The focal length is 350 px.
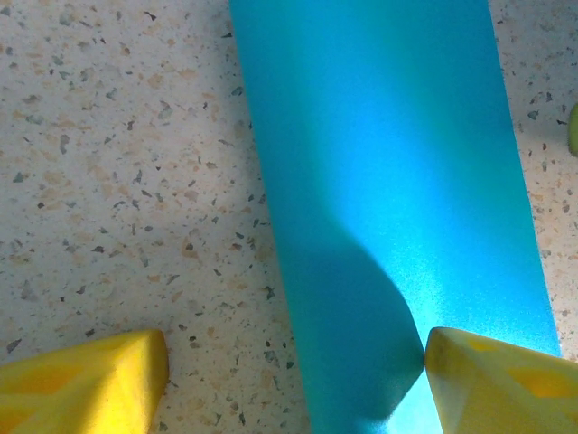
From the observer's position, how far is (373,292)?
9.6cm

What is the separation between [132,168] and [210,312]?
0.147 feet

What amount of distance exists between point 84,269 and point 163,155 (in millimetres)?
36

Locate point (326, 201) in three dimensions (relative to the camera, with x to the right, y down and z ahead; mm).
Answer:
(10, -4, 96)

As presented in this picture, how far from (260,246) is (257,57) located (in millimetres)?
54

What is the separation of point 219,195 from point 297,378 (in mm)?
57

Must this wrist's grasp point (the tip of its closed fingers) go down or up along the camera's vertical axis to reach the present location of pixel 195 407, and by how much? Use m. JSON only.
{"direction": "down", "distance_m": 0.017}

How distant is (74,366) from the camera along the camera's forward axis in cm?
7.2

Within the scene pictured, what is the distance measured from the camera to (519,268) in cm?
11.0

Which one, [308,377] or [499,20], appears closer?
[308,377]

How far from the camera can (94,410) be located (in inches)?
2.53

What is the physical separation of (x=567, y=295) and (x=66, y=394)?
0.148m

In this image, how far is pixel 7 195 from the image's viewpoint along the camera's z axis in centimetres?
8.9

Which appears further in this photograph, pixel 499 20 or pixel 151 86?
pixel 499 20

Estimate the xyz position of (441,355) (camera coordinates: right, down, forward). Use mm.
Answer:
(37, 34, 85)

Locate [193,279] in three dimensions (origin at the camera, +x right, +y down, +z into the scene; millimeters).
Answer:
(-26, 17, 97)

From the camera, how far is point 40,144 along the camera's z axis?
9.1cm

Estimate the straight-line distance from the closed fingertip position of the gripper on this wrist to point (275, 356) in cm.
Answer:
1.0

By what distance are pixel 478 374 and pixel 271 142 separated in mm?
74

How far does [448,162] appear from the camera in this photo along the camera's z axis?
0.349ft

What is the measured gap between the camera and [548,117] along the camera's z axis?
0.124 meters

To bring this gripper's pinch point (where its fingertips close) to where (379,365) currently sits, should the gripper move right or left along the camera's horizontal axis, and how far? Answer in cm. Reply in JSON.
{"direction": "right", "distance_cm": 2.4}

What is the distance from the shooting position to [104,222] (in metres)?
0.093

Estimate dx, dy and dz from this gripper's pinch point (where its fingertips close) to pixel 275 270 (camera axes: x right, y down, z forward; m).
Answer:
(-0.005, -0.019, 0.008)
